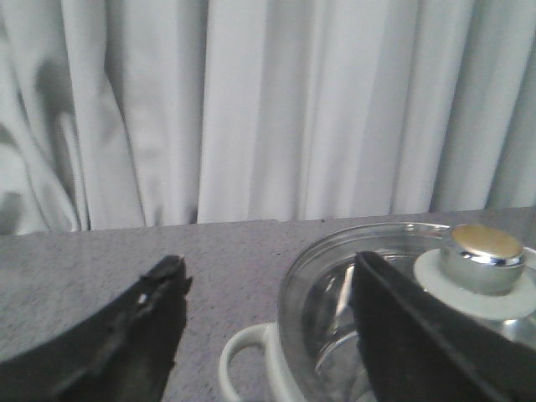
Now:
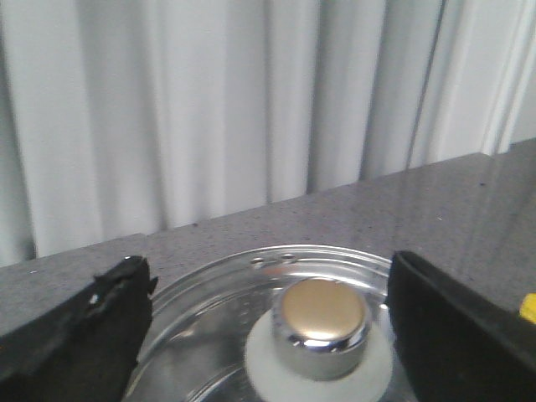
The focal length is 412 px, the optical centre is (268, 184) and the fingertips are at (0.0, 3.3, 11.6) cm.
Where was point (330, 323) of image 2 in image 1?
[492, 250]
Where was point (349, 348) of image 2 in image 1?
[507, 266]
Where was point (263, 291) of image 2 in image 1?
[411, 254]
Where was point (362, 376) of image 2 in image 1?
[513, 299]
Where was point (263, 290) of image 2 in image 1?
[411, 254]
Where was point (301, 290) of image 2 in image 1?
[468, 230]
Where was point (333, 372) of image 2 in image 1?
[491, 287]
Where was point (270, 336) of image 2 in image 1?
[435, 263]
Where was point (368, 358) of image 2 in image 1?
[518, 289]
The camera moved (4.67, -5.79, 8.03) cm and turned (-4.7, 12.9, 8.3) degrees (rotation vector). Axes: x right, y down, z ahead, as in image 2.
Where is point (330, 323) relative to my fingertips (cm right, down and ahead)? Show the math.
Same point in image 1: (492, 250)
Lens distortion: small
With the camera's turn undone = (492, 250) rotated by (4.7, -12.9, -8.3) degrees = (386, 188)
Shift in y = 188 - 323 = -135 px
Pixels from centre = 188 - 184 = 4 px
Depth = (focal length · move down - pixels from centre · move ahead) / shift = (412 · (-5.79) - 4 · 8.03) / (-135) = (-2385.48 - 32.12) / (-135) = -2417.6 / (-135) = 17.9 cm
Right of the camera = (x - centre x) · depth / focal length = (330 - 268) · 17.9 / 412 = 2.7 cm
Down from the camera = (y - centre y) · depth / focal length = (323 - 184) · 17.9 / 412 = 6.0 cm
Offset = (right, down, depth) - fingertips = (2.7, 6.0, 17.9) - (0.0, 3.3, 11.6) = (2.7, 2.7, 6.3) cm
Would closing now pinch that exact spot? no
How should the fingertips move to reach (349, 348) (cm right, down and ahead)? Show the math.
Same point in image 1: (507, 266)
Lens distortion: small
With the camera's turn undone = (507, 266) rotated by (4.7, -12.9, -8.3) degrees = (400, 200)
Shift in y = 200 - 348 = -148 px
Pixels from centre = 200 - 184 = 16 px
Depth = (focal length · move down - pixels from centre · move ahead) / shift = (412 · (-5.79) - 16 · 8.03) / (-148) = (-2385.48 - 128.48) / (-148) = -2513.96 / (-148) = 17.0 cm
Right of the camera = (x - centre x) · depth / focal length = (349 - 268) · 17.0 / 412 = 3.3 cm
Down from the camera = (y - centre y) · depth / focal length = (348 - 184) · 17.0 / 412 = 6.8 cm
Offset = (right, down, depth) - fingertips = (3.3, 6.8, 17.0) - (0.0, 3.3, 11.6) = (3.3, 3.5, 5.4) cm
Would closing now pinch that exact spot? no
